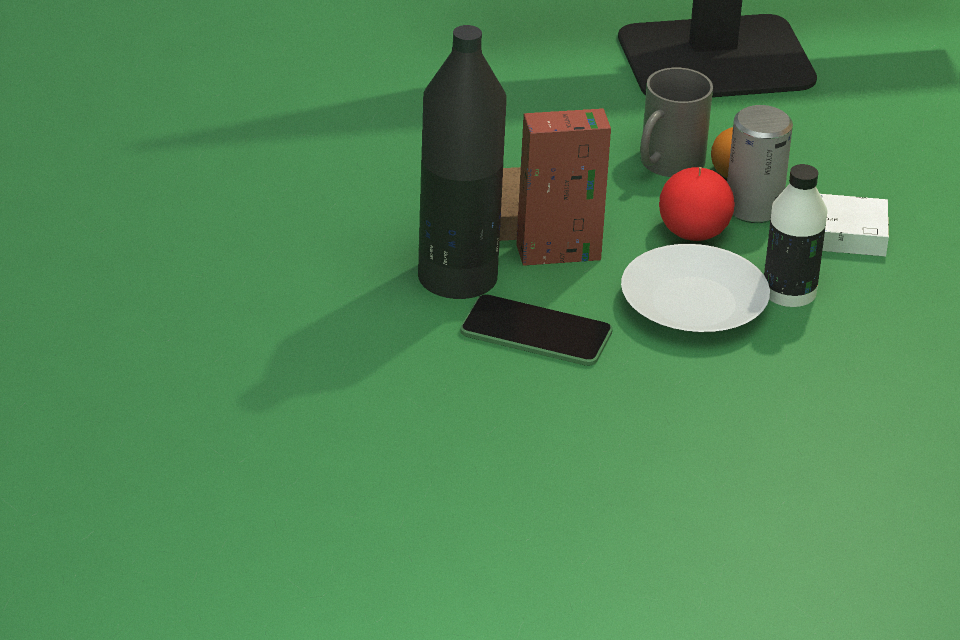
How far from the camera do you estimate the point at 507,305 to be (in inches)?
123.43

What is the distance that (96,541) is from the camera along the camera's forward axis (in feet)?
9.237

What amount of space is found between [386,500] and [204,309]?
0.370 meters

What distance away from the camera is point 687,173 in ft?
10.603

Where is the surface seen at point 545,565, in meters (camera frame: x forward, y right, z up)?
(2.812, 0.064, -0.238)

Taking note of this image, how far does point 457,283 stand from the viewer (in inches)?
123.72

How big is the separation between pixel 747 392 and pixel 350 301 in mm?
444

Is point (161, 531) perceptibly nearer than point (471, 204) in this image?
Yes

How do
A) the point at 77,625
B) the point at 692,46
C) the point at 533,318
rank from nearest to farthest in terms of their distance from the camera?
the point at 77,625 → the point at 533,318 → the point at 692,46

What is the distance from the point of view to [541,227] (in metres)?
3.181

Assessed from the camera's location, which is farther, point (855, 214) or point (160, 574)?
point (855, 214)

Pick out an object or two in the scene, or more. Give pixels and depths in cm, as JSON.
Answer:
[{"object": "box", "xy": [563, 186], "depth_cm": 315.3}]

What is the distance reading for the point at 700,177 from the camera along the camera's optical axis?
10.575 feet

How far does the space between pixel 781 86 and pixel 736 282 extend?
417mm

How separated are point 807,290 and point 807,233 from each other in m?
0.079

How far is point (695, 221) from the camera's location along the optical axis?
321.3 centimetres

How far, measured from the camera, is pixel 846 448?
297.3 cm

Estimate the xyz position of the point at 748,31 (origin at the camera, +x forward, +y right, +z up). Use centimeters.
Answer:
(361.0, 33.4, 35.9)
